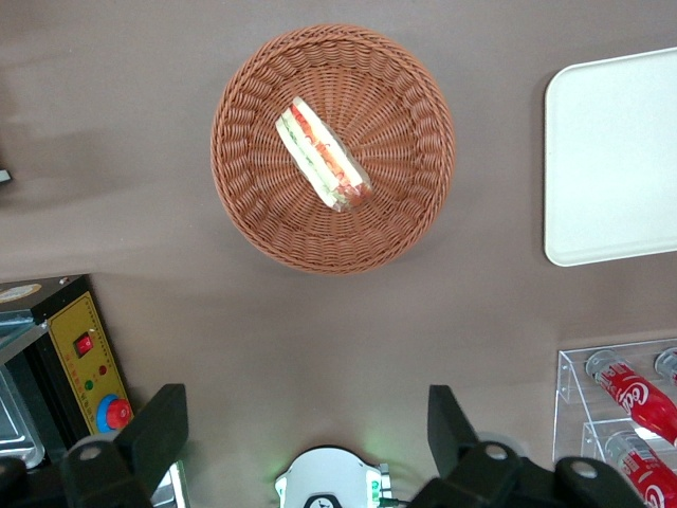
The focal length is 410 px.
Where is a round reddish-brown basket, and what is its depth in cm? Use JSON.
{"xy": [254, 212], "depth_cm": 54.0}
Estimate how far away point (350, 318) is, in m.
0.62
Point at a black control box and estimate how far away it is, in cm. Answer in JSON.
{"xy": [75, 360], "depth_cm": 55.4}
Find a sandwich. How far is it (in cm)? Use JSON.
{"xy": [324, 157], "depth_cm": 45.0}
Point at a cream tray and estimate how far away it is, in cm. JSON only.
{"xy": [614, 159], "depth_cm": 54.1}
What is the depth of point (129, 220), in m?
0.57
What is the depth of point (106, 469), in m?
0.10
